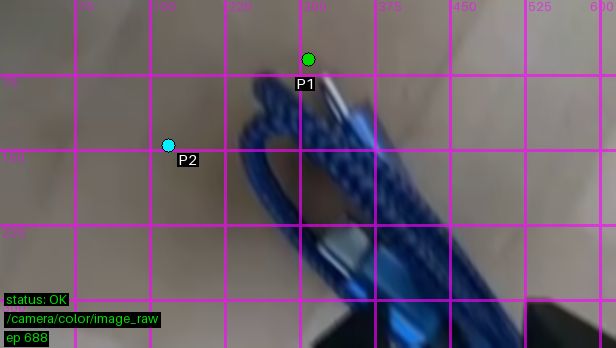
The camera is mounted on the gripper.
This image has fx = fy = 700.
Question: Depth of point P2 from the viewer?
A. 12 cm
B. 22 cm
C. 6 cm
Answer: A

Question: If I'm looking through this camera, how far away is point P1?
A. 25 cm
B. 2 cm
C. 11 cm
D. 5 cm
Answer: C

